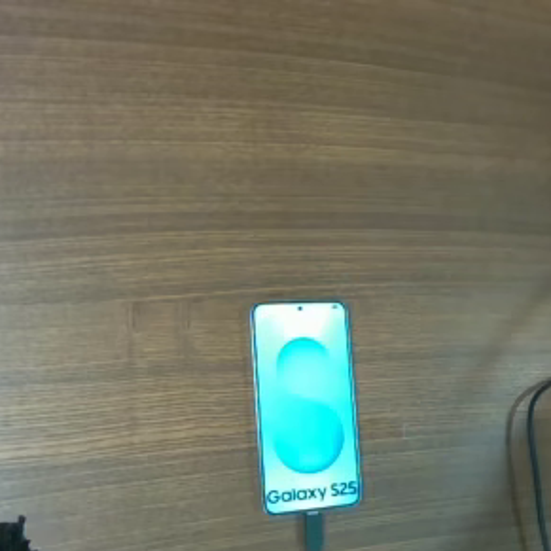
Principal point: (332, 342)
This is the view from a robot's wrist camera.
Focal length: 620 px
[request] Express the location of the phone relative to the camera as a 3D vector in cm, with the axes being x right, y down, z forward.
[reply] -2.0, -0.8, 43.6
